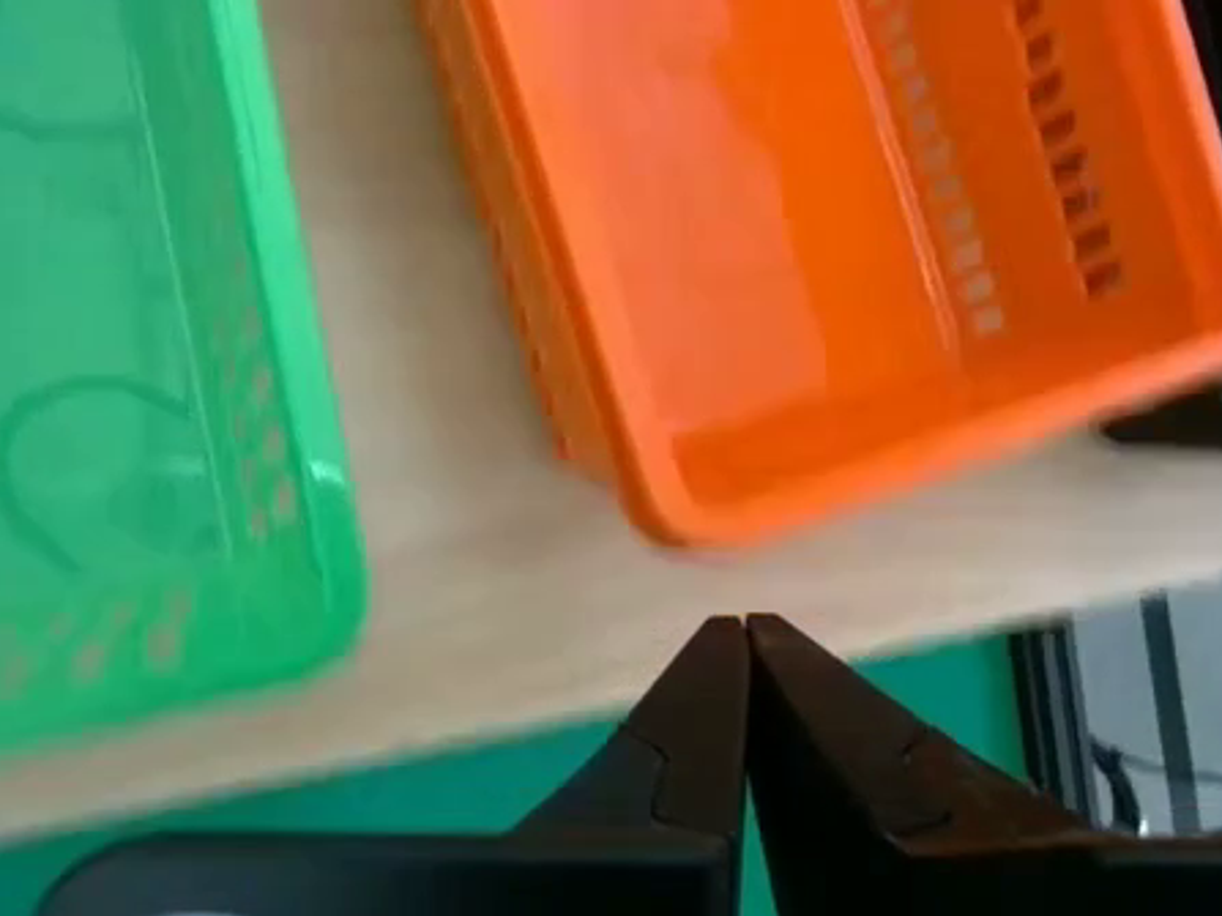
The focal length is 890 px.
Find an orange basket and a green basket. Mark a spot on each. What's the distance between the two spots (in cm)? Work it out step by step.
Orange basket: at (865, 220), depth ≈ 18.1 cm
Green basket: at (69, 564), depth ≈ 12.6 cm
Offset in the image plane ≈ 14.3 cm
Depth offset = 18.1 - 12.6 = 5.5 cm
Distance = √(offset in the image plane² + depth offset²) = √(14.3² + 5.5²) = 15.3 cm
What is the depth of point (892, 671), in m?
0.344
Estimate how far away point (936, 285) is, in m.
0.181
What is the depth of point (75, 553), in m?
0.126
